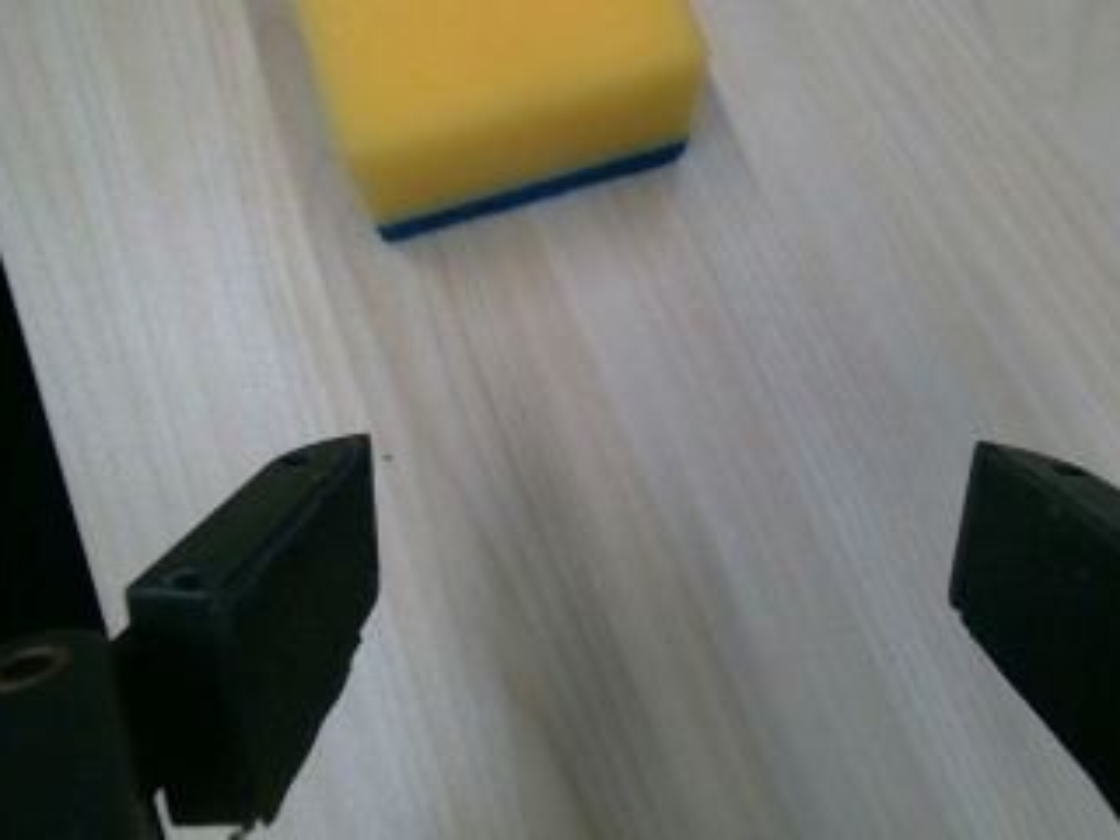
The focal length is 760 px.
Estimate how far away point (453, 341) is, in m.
0.159
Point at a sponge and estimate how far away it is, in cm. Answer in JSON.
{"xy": [505, 99], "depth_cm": 13.2}
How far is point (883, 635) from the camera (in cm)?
14.9
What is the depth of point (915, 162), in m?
0.171
